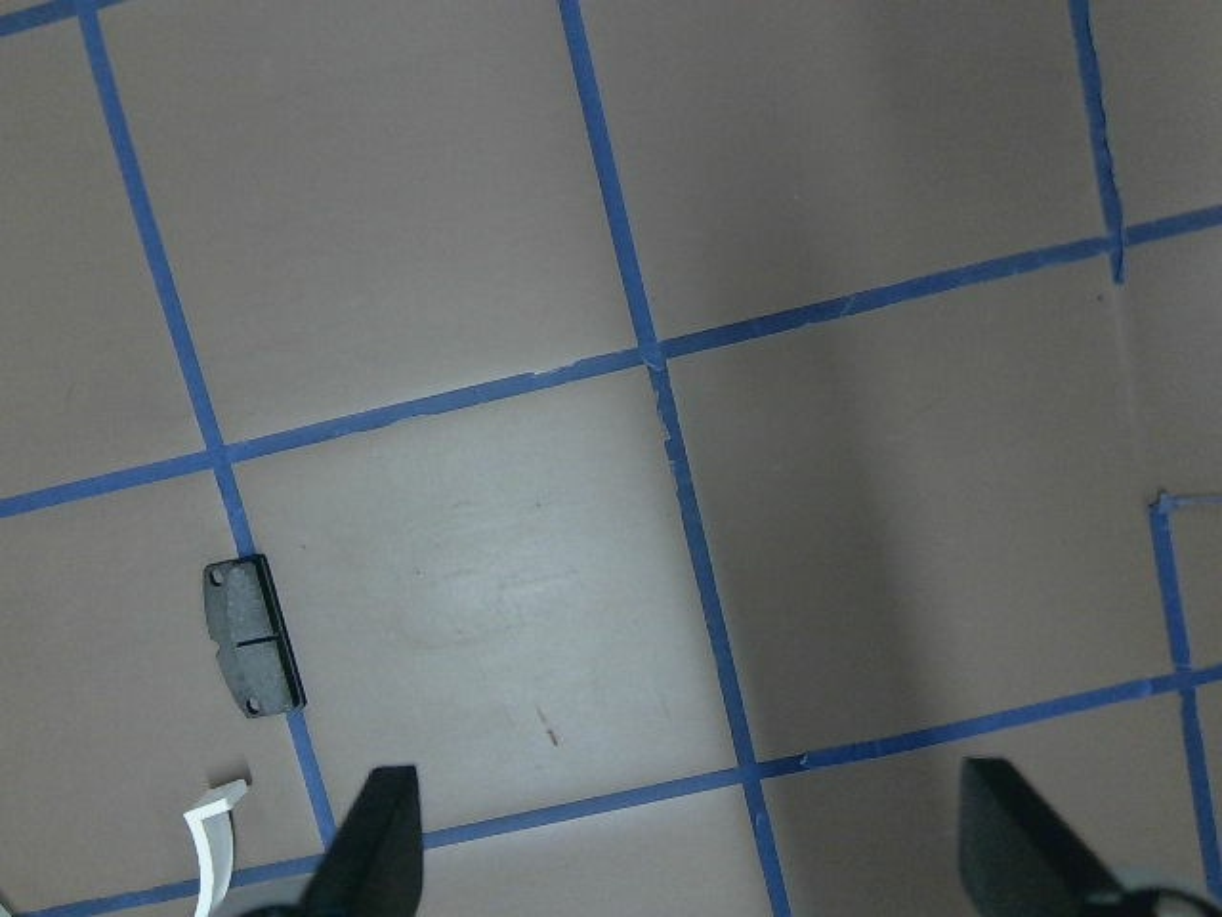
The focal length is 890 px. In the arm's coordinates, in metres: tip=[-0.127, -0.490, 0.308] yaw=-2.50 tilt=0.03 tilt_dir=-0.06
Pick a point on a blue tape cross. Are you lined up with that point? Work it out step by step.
Blue tape cross: at (205, 419)
Where the gripper would land: (658, 514)
Error right in the image ≈ -0.241 m
Error up in the image ≈ 0.055 m
Image right, in the arm's axes = (cos(yaw), sin(yaw)) = (cos(-2.50), sin(-2.50)) = (-0.801, -0.598)
Image up, in the arm's axes = (-sin(yaw), cos(yaw)) = (0.598, -0.801)
Move = error right · image right + error up · image up = -0.241 · (-0.801, -0.598) + 0.055 · (0.598, -0.801) = (0.226, 0.100) m
New position = tip + move = (-0.127, -0.490) + (0.226, 0.100) = (0.099, -0.390) m
Length of the move = √(0.226² + 0.100²) = 0.247 m
Lined up (within 0.02 m)? 0.247 ≥ 0.02, so no
